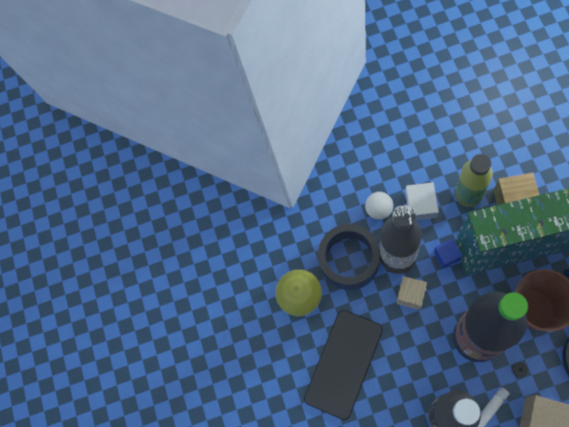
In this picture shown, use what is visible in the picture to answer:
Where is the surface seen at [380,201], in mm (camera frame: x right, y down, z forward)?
(157, -19, 1127)

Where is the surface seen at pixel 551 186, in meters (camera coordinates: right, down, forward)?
(0.445, -0.045, 1.147)

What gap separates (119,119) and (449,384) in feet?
2.253

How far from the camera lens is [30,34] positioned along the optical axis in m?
0.960

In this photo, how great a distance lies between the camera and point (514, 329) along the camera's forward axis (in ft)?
2.856

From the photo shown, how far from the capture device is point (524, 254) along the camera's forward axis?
3.484ft

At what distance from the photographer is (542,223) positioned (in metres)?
0.970

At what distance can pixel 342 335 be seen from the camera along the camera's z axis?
1.108 m

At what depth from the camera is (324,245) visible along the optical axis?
3.656 ft

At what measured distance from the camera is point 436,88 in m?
1.224

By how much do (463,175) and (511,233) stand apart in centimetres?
13.5

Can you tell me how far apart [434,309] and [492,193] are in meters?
0.222

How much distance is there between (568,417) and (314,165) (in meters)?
0.561

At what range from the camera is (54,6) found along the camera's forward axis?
811mm

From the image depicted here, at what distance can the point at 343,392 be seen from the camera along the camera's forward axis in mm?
1082

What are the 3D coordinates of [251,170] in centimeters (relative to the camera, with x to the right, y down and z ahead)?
(-5.2, -6.8, 107.9)
